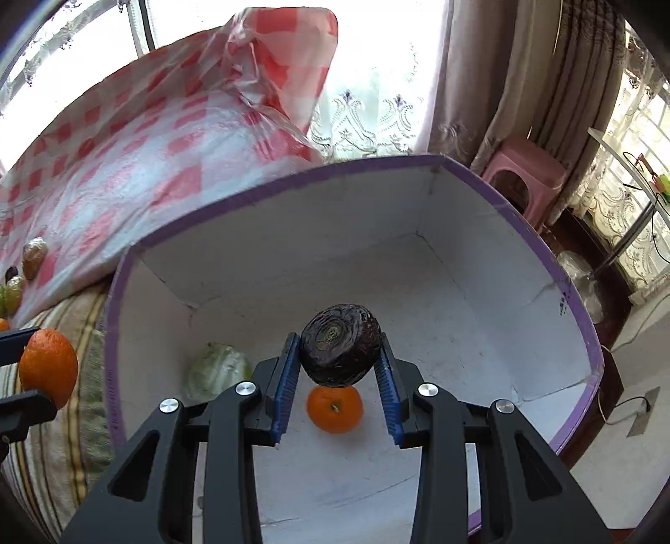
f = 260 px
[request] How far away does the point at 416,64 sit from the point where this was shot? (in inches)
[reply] 26.2 inches.
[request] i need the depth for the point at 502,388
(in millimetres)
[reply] 201 millimetres.
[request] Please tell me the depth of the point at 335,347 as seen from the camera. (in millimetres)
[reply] 102 millimetres.
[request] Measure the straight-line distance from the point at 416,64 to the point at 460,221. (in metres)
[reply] 0.860 metres.
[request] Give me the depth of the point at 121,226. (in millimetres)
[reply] 181 millimetres.
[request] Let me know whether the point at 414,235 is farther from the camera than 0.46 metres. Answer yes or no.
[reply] No.
